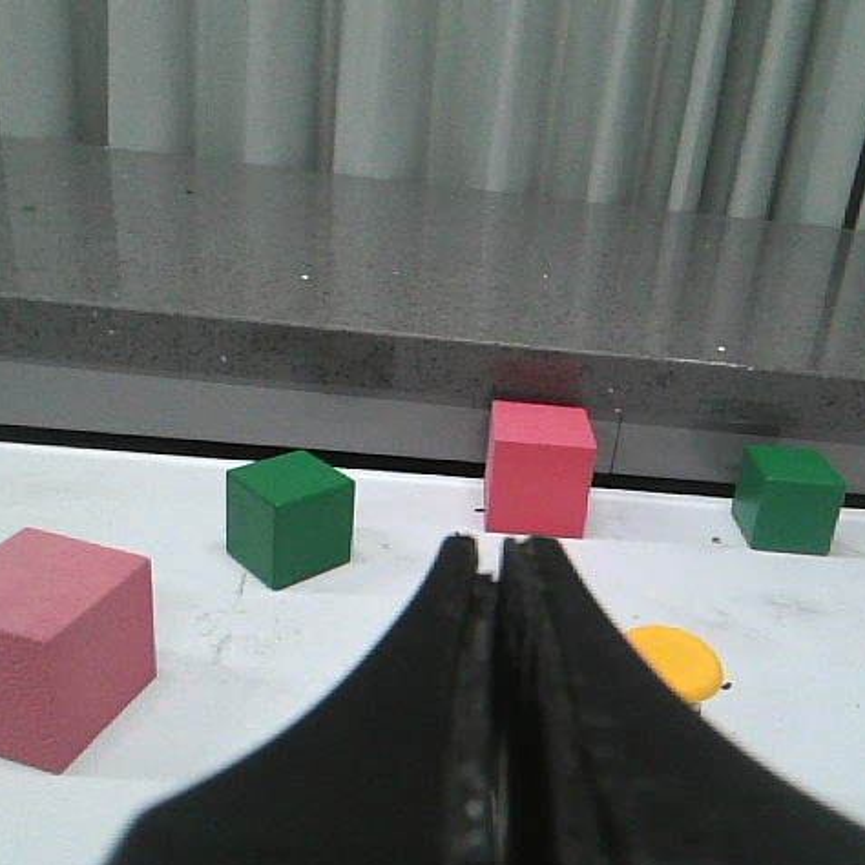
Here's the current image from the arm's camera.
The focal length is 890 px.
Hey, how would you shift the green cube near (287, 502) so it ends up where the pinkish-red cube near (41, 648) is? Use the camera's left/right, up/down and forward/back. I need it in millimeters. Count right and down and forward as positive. (-53, +35, -127)
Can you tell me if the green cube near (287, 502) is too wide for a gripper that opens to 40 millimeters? yep
